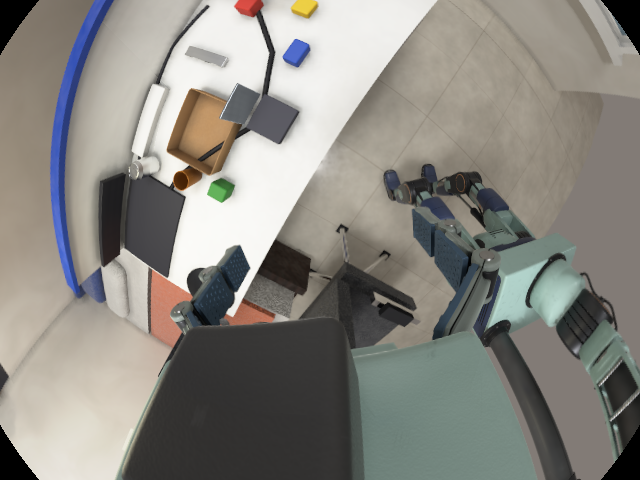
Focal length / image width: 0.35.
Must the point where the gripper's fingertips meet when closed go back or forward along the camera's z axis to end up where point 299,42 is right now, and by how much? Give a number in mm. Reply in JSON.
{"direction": "forward", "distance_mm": 183}

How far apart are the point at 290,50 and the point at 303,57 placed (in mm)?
36

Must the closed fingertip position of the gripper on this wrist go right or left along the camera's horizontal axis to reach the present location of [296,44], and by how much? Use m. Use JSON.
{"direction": "left", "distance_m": 0.057}

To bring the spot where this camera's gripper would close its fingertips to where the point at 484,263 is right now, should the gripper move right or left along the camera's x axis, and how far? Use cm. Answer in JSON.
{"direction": "right", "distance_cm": 7.1}

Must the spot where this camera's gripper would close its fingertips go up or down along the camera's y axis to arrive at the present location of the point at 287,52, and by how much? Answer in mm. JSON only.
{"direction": "up", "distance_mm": 416}

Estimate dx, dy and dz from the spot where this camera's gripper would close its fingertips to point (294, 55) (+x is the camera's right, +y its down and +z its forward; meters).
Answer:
(-0.061, -0.408, 0.199)

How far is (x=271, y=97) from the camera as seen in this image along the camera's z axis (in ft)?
1.36

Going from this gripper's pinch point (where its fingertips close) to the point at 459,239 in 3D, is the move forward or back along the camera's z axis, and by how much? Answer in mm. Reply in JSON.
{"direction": "back", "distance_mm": 64}

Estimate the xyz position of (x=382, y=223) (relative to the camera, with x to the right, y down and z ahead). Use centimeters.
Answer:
(40.4, -10.7, 140.0)

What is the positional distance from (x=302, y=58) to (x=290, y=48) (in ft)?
0.12

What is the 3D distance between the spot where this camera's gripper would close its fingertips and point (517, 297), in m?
0.45

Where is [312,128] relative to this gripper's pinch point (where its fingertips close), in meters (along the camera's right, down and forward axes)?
(-0.022, -0.267, 0.314)

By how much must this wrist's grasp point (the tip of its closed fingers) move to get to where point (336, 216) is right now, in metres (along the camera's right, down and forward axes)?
(0.099, -0.148, 1.218)

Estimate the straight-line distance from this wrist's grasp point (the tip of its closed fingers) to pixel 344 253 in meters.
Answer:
1.21

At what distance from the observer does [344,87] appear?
0.44 meters

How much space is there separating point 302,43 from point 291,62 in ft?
0.18

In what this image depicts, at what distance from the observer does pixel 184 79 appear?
41.4cm

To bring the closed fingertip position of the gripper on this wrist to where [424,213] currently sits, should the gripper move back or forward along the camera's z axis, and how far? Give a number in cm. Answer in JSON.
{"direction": "back", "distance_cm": 2.9}

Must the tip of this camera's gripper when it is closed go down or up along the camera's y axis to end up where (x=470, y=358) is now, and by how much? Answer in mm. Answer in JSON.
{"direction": "down", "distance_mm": 25}

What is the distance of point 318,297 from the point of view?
105.9 cm
